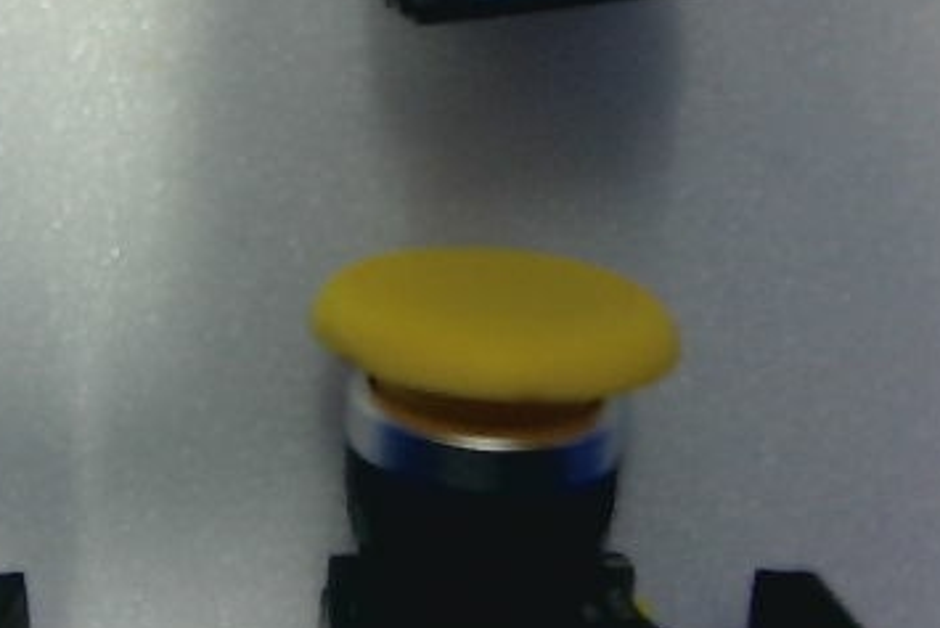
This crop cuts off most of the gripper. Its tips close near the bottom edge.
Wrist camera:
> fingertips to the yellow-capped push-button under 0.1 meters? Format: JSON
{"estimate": true}
